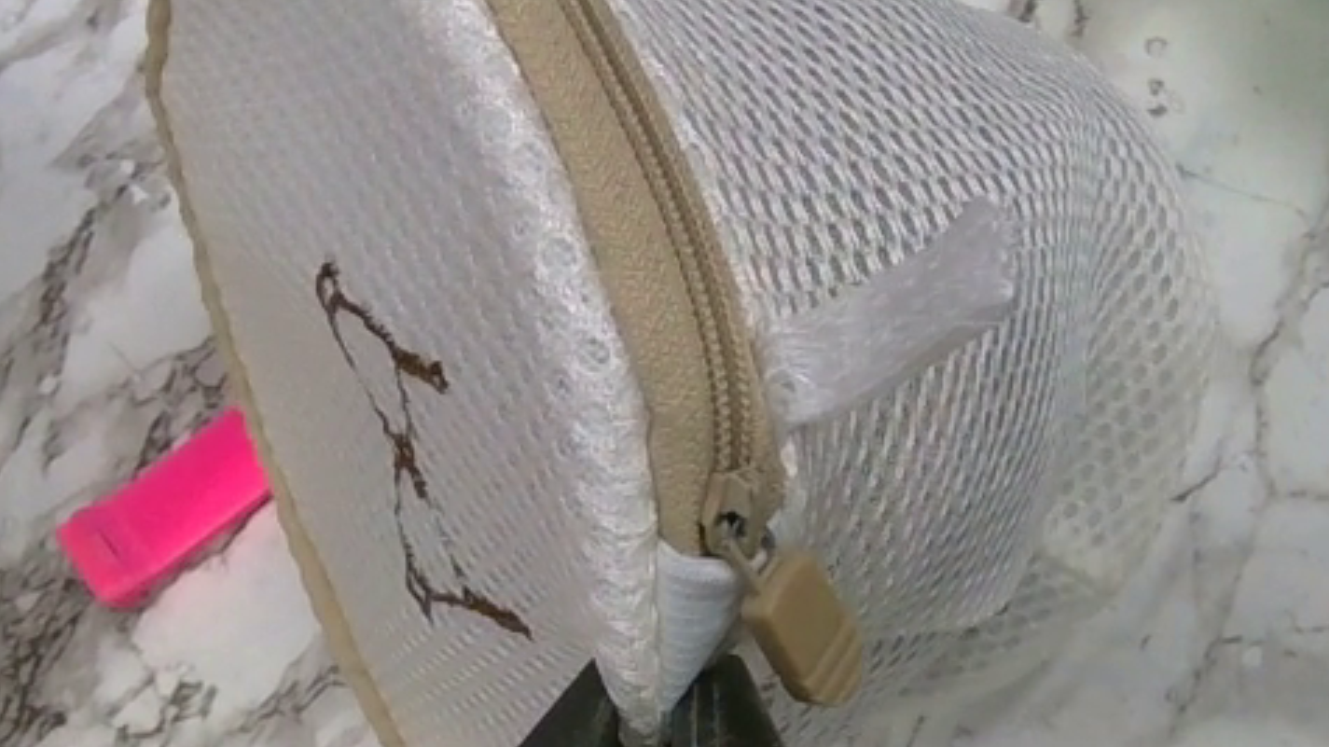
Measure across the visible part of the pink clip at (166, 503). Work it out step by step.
Real span ≈ 2.5 cm
Edges: (145, 473), (199, 551)
Apparent span = √((199 − 145)² + (551 − 473)²) = 95 px
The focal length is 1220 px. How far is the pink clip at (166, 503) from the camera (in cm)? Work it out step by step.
Distance = focal length × real span / apparent span = 1220 × 2.5 / 95 = 32.1 cm
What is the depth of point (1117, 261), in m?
0.175
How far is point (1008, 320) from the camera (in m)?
0.148
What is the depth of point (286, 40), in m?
0.136
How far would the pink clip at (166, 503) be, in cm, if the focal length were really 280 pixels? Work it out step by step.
Distance = focal length × real span / apparent span = 280 × 2.5 / 95 = 7.4 cm
